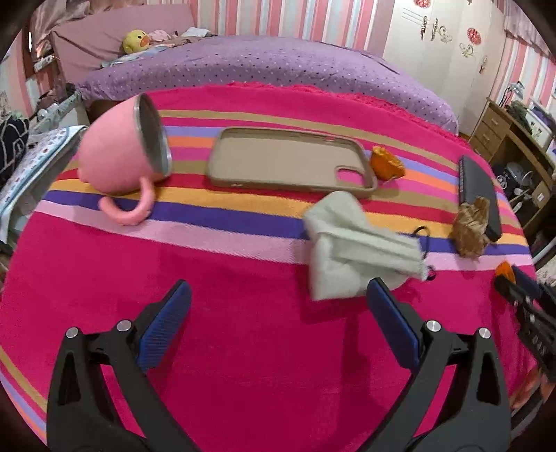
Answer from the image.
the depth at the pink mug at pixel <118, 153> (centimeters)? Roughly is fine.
About 11 centimeters
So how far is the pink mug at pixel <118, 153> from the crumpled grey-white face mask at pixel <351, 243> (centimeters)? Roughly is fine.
About 16 centimeters
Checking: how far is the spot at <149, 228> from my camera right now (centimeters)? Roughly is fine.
About 14 centimeters
